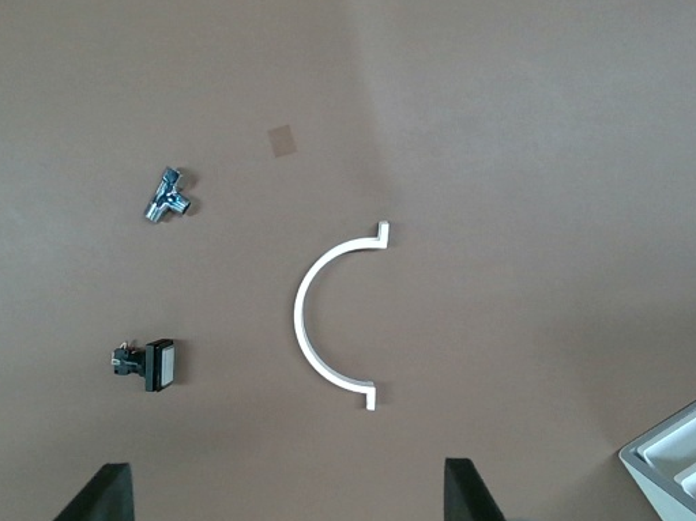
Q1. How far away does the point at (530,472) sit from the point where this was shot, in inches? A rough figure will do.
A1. Roughly 23 inches

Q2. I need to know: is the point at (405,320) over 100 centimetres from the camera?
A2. Nope

